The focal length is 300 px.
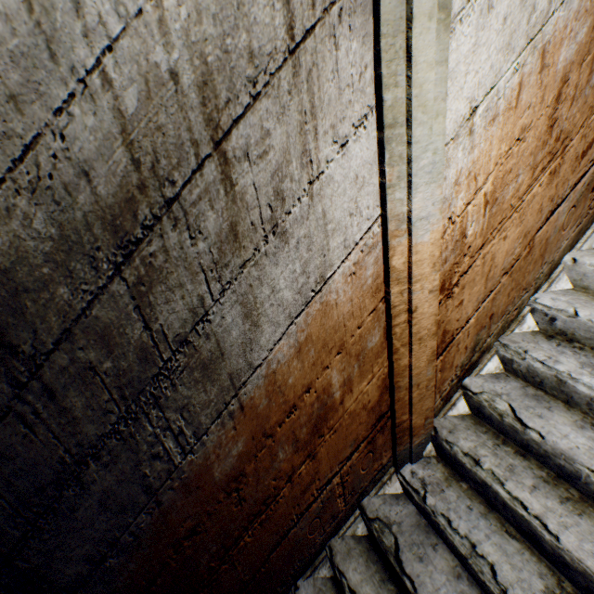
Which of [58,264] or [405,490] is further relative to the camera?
[405,490]

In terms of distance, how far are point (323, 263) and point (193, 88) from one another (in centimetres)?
61

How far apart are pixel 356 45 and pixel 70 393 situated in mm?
1260

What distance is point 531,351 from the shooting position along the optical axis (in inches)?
61.7

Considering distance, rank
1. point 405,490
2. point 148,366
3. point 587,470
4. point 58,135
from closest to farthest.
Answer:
point 58,135
point 148,366
point 587,470
point 405,490

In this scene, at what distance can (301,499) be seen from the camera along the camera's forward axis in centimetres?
145

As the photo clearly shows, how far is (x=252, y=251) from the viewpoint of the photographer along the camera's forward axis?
3.01ft

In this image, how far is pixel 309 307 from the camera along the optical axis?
108cm

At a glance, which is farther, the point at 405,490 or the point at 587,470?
the point at 405,490

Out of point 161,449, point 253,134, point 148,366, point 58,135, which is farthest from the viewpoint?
point 161,449

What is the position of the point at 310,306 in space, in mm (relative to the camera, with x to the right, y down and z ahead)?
(49, 35, 1080)

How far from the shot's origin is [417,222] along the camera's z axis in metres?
1.07

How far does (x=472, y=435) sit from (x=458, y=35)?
1749mm

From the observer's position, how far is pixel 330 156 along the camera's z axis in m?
0.92

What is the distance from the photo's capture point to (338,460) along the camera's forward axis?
1.47 meters

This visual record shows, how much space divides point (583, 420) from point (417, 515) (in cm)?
92

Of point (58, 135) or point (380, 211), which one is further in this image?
point (380, 211)

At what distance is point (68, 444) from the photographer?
88 cm

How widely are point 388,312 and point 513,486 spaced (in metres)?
1.00

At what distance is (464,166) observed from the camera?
1157 mm

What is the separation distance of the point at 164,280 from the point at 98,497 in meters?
0.78

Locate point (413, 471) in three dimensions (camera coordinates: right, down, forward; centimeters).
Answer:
(64, 96, 164)

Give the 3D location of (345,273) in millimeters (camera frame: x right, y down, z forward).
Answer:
(180, -87, 1095)
